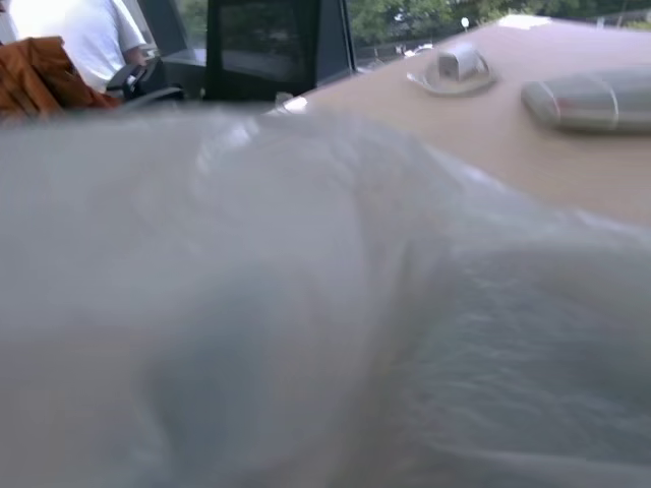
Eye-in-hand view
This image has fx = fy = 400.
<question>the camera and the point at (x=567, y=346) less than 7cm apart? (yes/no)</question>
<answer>no</answer>
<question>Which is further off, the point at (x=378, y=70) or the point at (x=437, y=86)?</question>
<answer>The point at (x=378, y=70) is deeper.</answer>
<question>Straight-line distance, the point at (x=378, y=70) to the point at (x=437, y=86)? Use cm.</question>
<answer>About 12.9cm.</answer>
